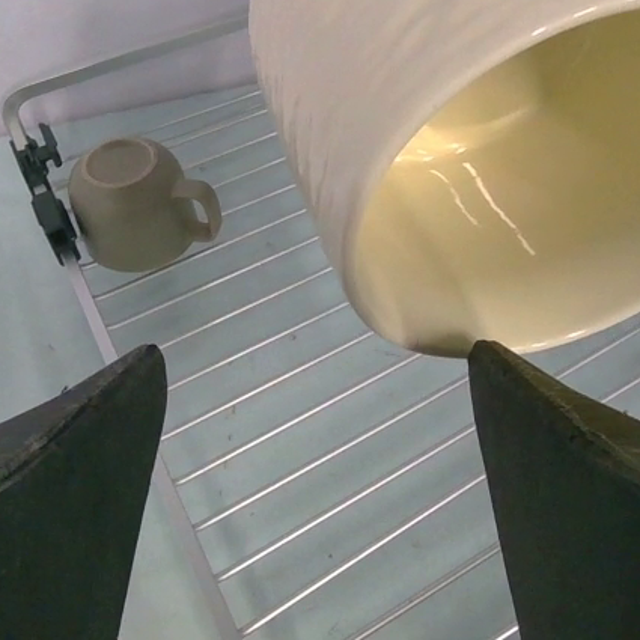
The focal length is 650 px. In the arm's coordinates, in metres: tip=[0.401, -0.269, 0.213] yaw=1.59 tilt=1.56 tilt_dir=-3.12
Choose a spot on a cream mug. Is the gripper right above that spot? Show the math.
Cream mug: pixel (541, 74)
Going straight down, the gripper lands at: (314, 358)
Offset right in the image ≈ 0.057 m
Offset up in the image ≈ 0.062 m
Image right, in the arm's axes = (cos(yaw), sin(yaw)) = (cos(1.59), sin(1.59)) = (-0.019, 1.000)
Image up, in the arm's axes = (-sin(yaw), cos(yaw)) = (-1.000, -0.019)
Move = offset right × image right + offset up × image up = 0.057 × (-0.019, 1.000) + 0.062 × (-1.000, -0.019) = (-0.063, 0.056) m
Target = tip + move = (0.401, -0.269) + (-0.063, 0.056) = (0.338, -0.213) m
Distance to move = √((-0.063)² + 0.056²) = 0.084 m
Lined up (within 0.02 m)? 0.084 ≥ 0.02, so no
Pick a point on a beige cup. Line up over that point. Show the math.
Beige cup: pixel (133, 195)
Going straight down, the gripper lands at: (314, 358)
Offset right in the image ≈ -0.096 m
Offset up in the image ≈ 0.165 m
Image right, in the arm's axes = (cos(yaw), sin(yaw)) = (cos(1.59), sin(1.59)) = (-0.019, 1.000)
Image up, in the arm's axes = (-sin(yaw), cos(yaw)) = (-1.000, -0.019)
Move = offset right × image right + offset up × image up = -0.096 × (-0.019, 1.000) + 0.165 × (-1.000, -0.019) = (-0.163, -0.099) m
Target = tip + move = (0.401, -0.269) + (-0.163, -0.099) = (0.238, -0.368) m
Distance to move = √((-0.163)² + (-0.099)²) = 0.191 m
Lined up before moving (within 0.02 m)? 0.191 ≥ 0.02, so no
